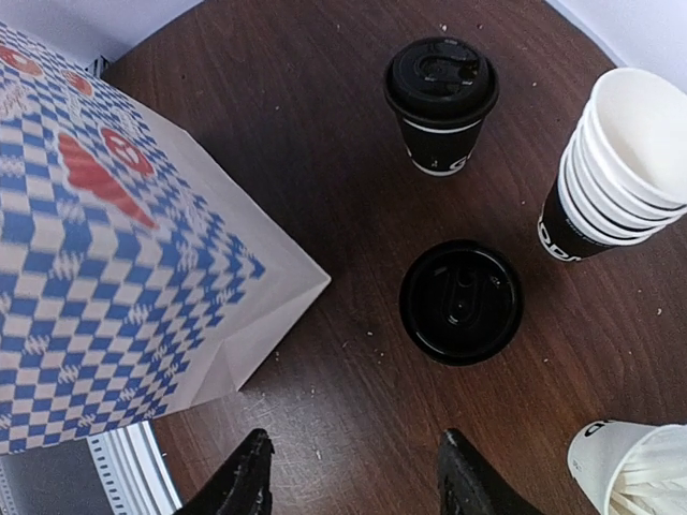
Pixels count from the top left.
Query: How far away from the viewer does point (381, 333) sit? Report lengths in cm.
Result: 32.0 centimeters
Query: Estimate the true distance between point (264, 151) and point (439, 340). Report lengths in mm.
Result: 281 millimeters
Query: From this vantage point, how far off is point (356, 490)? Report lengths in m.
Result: 0.286 meters
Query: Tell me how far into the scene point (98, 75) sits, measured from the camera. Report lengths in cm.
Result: 54.1 centimeters
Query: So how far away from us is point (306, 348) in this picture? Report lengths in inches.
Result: 13.0 inches
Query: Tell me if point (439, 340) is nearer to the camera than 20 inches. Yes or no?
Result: yes
